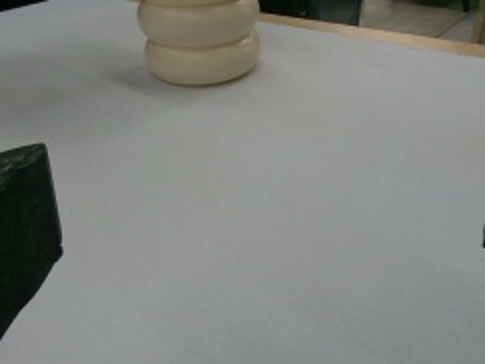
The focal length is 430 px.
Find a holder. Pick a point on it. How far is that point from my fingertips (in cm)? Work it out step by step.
Where the fingertips would meet: pixel (274, 199), depth ≈ 11.2 cm
Holder: pixel (200, 17), depth ≈ 33.1 cm
Ahead = object depth − fingertip depth = 33.1 − 11.2 = 21.9 cm
Right of the fingertips ≈ -3.9 cm
Down from the fingertips ≈ -12.3 cm
Distance = √(ahead² + right² + down²) = √(21.9² + (-3.9)² + (-12.3)²) = 25.4 cm
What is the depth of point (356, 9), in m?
2.11
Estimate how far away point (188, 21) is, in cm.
33.1
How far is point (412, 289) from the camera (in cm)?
17.6
